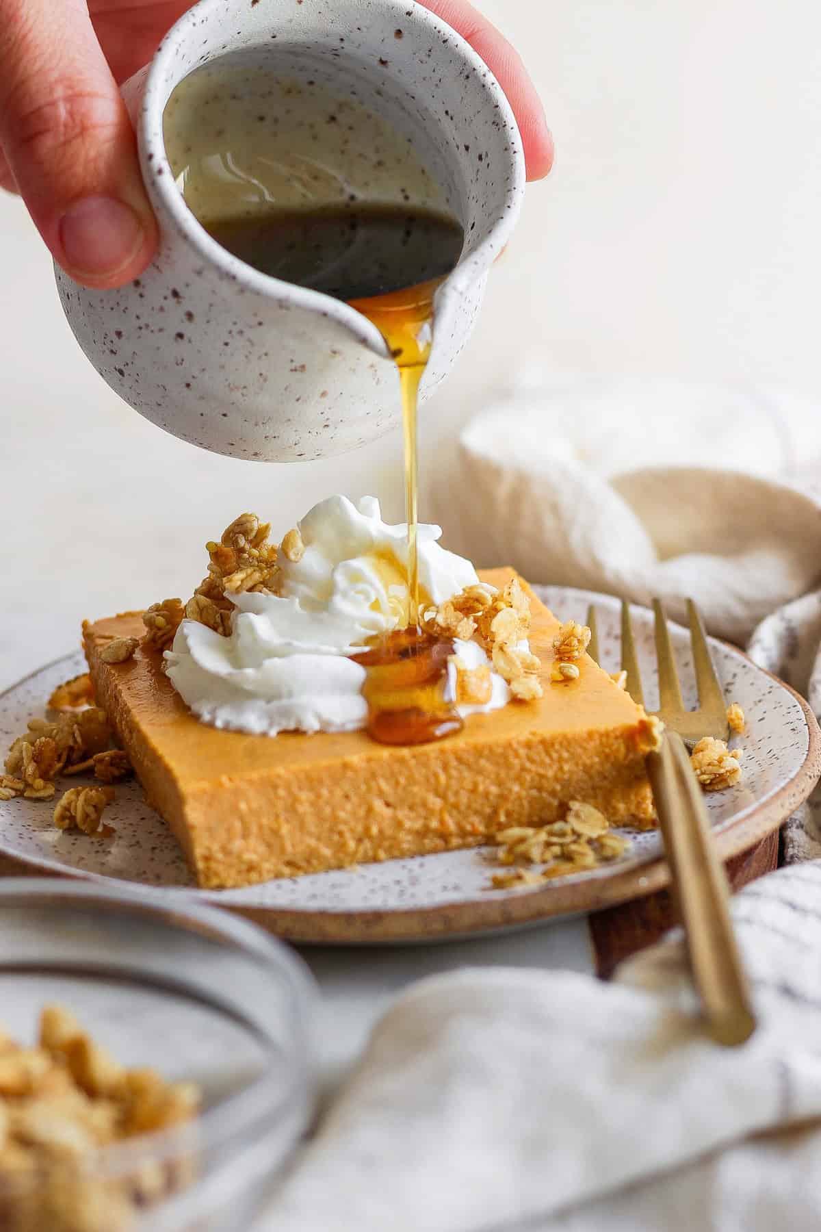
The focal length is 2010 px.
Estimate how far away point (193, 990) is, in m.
0.282
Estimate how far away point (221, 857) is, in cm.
33.5
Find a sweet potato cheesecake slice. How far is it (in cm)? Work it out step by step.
Location: (365, 776)
Opposite edges: (138, 771), (640, 762)
Span in the image = sqrt((640 - 138)**2 + (771 - 762)**2) = 502 px
Real span ~ 8.6 cm
Distance from the camera = focal length * real span / span in the image = 2010 * 8.6 / 502 = 34.4 cm
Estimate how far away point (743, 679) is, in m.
0.406
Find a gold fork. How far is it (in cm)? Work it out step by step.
Location: (691, 825)
Opposite edges: (654, 603), (728, 1042)
Span in the image = sqrt((728 - 654)**2 + (1042 - 603)**2) = 445 px
Real span ~ 6.8 cm
Distance from the camera = focal length * real span / span in the image = 2010 * 6.8 / 445 = 30.7 cm
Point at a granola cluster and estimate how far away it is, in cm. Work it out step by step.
Location: (557, 848)
Opposite edges: (491, 879), (619, 834)
Span in the image = sqrt((619 - 491)**2 + (879 - 834)**2) = 136 px
Real span ~ 2.3 cm
Distance from the camera = focal length * real span / span in the image = 2010 * 2.3 / 136 = 34.0 cm
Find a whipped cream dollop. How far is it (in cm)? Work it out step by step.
Location: (318, 627)
Opposite edges: (192, 708), (443, 548)
Span in the image = sqrt((443 - 192)**2 + (708 - 548)**2) = 298 px
Real span ~ 5.4 cm
Distance from the camera = focal length * real span / span in the image = 2010 * 5.4 / 298 = 36.4 cm
